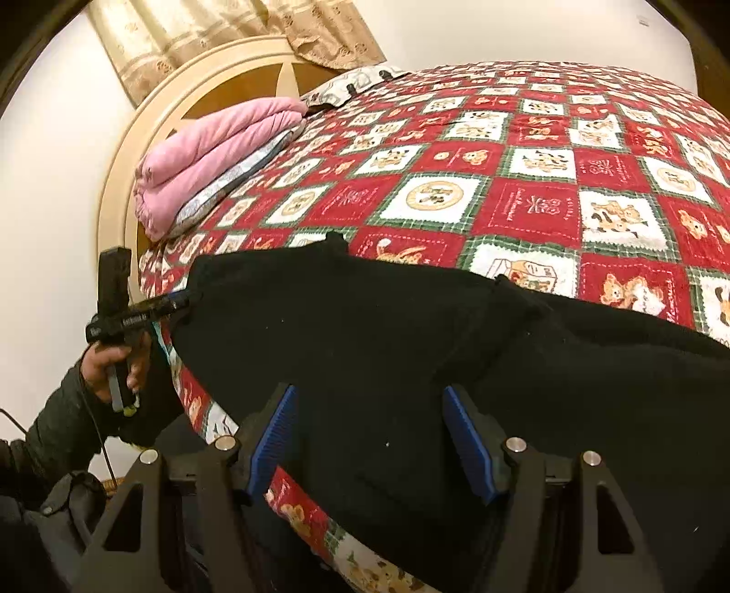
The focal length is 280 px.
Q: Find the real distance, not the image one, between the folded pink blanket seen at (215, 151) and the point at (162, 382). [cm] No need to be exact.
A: 62 centimeters
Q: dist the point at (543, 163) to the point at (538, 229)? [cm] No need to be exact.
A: 12 centimeters
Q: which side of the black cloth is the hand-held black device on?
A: left side, at its far end
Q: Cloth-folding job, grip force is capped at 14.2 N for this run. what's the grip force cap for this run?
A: 14.2 N
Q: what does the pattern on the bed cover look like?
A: It's a patchwork of red and white squares with green edging and cartoon animals like teddy bears.
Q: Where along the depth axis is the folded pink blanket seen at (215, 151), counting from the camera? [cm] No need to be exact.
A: 55 centimeters
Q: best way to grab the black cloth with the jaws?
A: pinch a raised fold, lift slowly
